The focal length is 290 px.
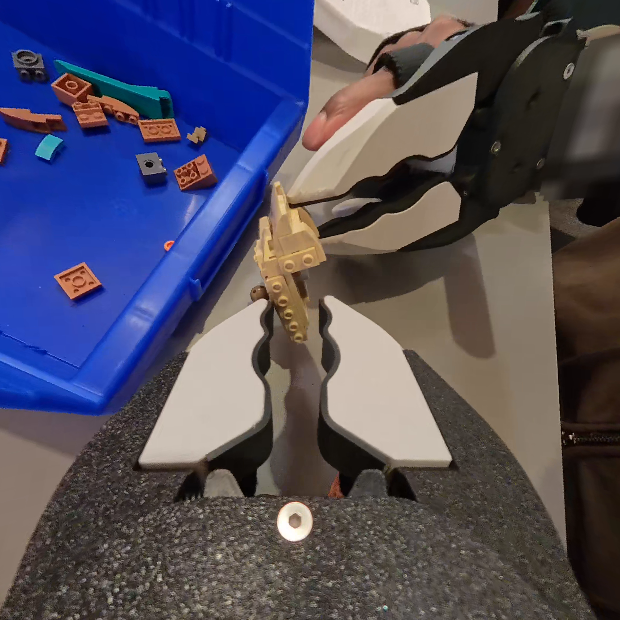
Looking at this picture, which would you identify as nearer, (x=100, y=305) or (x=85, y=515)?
(x=85, y=515)

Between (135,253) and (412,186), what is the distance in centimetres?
16.4

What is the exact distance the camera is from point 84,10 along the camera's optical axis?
184 millimetres

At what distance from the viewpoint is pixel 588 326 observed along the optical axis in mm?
241

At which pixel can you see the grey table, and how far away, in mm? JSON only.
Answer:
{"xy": [439, 314], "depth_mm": 227}

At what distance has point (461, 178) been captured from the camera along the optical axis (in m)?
0.17

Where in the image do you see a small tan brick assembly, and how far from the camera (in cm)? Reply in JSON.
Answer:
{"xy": [291, 246], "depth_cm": 11.7}

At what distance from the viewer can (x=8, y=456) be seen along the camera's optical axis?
125 mm

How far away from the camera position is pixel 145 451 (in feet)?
0.20

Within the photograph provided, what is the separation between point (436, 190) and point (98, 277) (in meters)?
0.19

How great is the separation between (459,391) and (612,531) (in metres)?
0.13

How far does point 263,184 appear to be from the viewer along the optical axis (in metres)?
0.17

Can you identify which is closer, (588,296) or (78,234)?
(78,234)

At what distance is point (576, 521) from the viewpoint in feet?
0.68

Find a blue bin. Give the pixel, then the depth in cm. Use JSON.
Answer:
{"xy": [214, 220], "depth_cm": 14.2}

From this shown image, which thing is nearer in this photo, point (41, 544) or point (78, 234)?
point (41, 544)

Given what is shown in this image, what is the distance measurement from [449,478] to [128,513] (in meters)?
0.06

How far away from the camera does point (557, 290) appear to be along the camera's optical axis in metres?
0.28

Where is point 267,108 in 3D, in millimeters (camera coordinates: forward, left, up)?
(195, 29, 130)

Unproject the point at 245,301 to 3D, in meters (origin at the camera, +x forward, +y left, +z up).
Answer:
(0.185, 0.042, 0.005)
